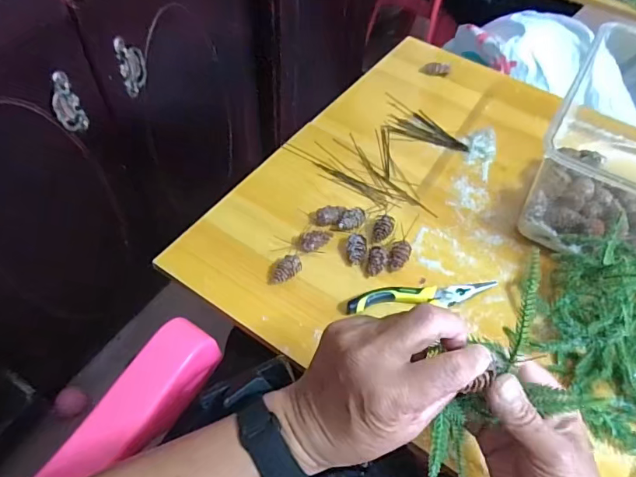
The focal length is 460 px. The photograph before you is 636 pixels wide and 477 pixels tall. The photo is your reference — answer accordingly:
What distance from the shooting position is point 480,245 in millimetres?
535

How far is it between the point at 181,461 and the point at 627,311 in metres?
0.408

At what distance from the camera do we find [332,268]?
504mm

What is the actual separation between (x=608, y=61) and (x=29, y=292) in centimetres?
102.8

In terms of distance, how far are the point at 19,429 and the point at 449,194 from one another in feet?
2.555

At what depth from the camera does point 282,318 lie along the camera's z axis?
1.537ft

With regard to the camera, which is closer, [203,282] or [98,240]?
[203,282]

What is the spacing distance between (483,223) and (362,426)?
0.357m

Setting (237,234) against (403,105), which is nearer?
(237,234)

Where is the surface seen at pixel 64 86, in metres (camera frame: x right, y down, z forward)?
(-0.315, -0.188, 0.573)

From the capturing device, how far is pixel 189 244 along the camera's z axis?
1.656 ft

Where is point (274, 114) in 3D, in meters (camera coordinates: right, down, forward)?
(-0.090, -0.258, 0.964)

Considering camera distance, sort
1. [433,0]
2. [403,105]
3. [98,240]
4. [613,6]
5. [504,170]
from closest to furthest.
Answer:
[504,170]
[403,105]
[98,240]
[613,6]
[433,0]

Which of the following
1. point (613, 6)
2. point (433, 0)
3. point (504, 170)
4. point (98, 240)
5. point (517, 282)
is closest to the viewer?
point (517, 282)

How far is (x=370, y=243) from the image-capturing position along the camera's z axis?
1.703ft

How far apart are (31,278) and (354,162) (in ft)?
1.715

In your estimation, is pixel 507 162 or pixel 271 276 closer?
pixel 271 276

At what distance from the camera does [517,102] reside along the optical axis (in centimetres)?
67.9

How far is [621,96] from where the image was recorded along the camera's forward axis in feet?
2.688

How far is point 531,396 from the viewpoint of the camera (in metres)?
0.320

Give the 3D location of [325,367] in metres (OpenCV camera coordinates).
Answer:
(0.005, 0.082, 0.293)

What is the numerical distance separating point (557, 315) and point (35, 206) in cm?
69.3

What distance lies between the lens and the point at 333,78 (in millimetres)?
1120
